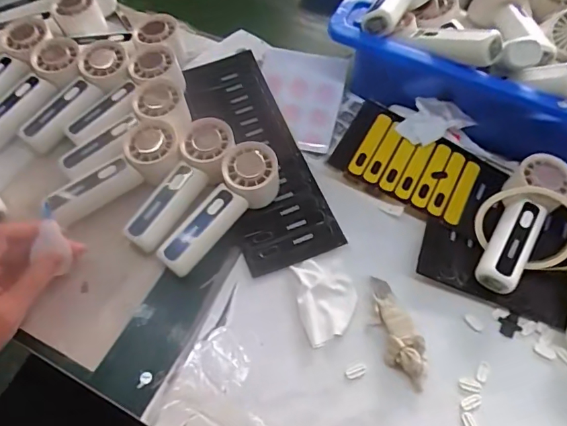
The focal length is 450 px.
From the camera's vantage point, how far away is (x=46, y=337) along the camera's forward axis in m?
0.426

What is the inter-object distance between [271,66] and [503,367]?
0.456m

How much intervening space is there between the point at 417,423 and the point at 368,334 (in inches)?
3.41

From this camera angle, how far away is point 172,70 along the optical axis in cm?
54.5

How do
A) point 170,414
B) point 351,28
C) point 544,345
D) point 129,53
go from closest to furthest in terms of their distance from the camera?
1. point 170,414
2. point 544,345
3. point 351,28
4. point 129,53

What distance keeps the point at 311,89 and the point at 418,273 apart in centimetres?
28.2

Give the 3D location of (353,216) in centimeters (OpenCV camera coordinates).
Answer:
(7.8, 0.4, 50.6)

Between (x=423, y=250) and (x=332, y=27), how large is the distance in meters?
0.269

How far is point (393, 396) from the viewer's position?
41.0 cm

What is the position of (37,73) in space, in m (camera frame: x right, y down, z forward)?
(-0.294, -0.167, 0.548)

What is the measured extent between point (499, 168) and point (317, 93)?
24.2cm

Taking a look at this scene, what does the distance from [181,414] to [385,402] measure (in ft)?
0.595

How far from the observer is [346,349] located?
16.89 inches

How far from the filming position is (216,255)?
18.71 inches

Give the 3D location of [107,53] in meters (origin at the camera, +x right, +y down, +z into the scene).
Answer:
(-0.216, -0.196, 0.562)

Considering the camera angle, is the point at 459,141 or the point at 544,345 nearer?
the point at 544,345

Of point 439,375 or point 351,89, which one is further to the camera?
point 351,89

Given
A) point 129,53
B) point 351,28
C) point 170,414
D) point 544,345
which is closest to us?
point 170,414

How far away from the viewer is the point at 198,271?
466mm

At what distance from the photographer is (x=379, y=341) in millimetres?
433

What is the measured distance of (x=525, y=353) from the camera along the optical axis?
1.425 ft

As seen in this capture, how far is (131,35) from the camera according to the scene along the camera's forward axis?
23.04 inches

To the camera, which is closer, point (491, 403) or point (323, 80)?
point (491, 403)
